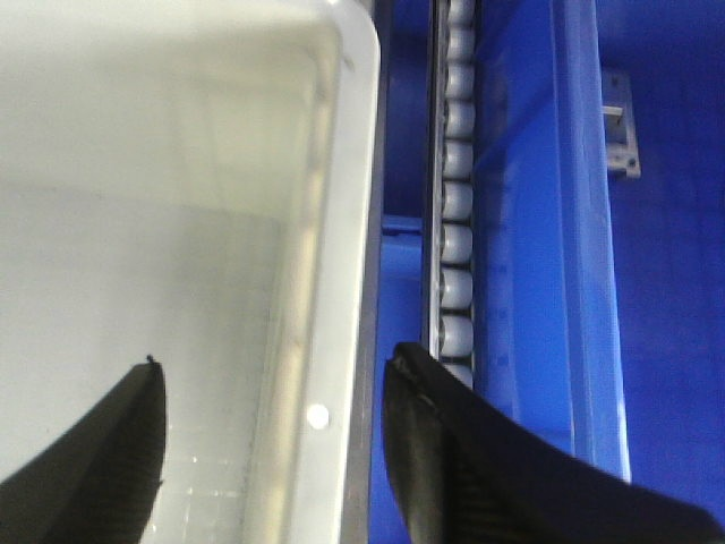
[request] What's the z-distance of the spot at (508, 270) from the camera?
Options: 37.1cm | 21.1cm | 6.8cm | 12.0cm
[reply] 37.1cm
[request] The spot at (674, 60) and the spot at (219, 364): distance?
Options: 45.3cm | 67.1cm
[reply] 45.3cm
[request] How much greater is the camera distance to the spot at (219, 364) than to the spot at (596, 251)?
Options: 5.9cm | 3.3cm | 1.8cm | 10.4cm
[reply] 10.4cm
[request] how far is the spot at (662, 372) from the spot at (596, 251) in real life
Options: 21.3cm | 7.4cm | 4.4cm | 12.5cm
[reply] 21.3cm
[request] depth of the spot at (257, 162)
Options: 149.2cm | 32.0cm | 89.3cm | 53.4cm
[reply] 32.0cm
